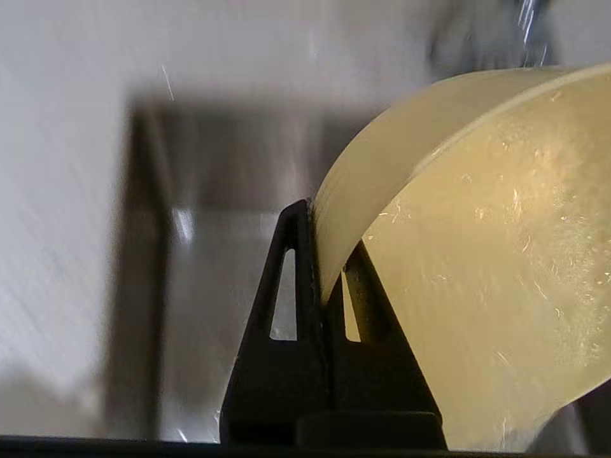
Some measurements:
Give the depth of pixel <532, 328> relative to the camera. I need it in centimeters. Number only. 16.3
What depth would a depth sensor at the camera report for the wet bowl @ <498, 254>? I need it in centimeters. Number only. 16.7
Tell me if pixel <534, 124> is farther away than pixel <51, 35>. No
